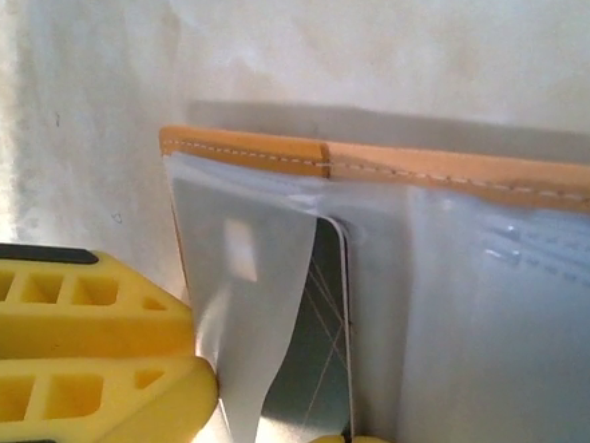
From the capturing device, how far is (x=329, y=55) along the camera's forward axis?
3.60 inches

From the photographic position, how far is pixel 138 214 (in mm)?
166

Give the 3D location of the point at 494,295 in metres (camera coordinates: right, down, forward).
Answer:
(0.031, 0.012, 0.080)

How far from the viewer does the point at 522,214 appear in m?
0.075

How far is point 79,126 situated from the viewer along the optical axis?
19.4cm

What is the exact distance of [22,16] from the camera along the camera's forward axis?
0.224 meters

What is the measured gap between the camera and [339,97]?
0.299ft

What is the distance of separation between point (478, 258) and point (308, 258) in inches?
1.46

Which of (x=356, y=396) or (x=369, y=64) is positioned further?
(x=356, y=396)

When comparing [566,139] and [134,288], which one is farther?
[134,288]

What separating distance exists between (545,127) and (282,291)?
0.067 m

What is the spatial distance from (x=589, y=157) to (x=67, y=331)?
114 mm

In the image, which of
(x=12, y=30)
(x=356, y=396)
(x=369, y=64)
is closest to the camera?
(x=369, y=64)

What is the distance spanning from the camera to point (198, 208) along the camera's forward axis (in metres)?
0.131

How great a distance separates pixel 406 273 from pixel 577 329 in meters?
0.032

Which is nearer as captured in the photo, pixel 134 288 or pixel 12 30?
pixel 134 288

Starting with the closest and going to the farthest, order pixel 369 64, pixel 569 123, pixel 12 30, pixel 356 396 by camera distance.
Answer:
pixel 569 123 → pixel 369 64 → pixel 356 396 → pixel 12 30

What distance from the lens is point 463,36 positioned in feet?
0.233

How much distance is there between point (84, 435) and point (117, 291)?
0.149ft

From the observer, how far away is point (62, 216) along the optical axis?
0.229m

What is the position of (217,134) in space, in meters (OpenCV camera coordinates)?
(-0.017, -0.019, 0.119)

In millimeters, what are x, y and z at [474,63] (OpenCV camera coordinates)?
(24, -21, 70)

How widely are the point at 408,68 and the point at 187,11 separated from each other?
67 mm
